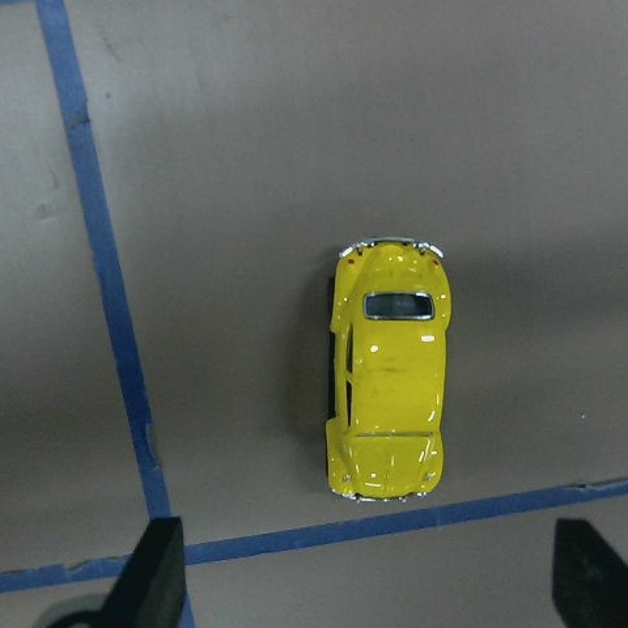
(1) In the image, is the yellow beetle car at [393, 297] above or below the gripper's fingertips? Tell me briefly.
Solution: The yellow beetle car at [393, 297] appears above the gripper's fingertips in the image.
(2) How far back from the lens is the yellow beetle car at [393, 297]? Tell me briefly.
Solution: Roughly 20.1 cm from the viewpoint.
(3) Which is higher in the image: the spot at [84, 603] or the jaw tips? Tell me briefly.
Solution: The jaw tips are higher in the image.
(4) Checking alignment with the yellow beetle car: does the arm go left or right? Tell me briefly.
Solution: That's right.
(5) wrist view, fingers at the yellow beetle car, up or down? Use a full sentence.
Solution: Shift up, then it points at the yellow beetle car.
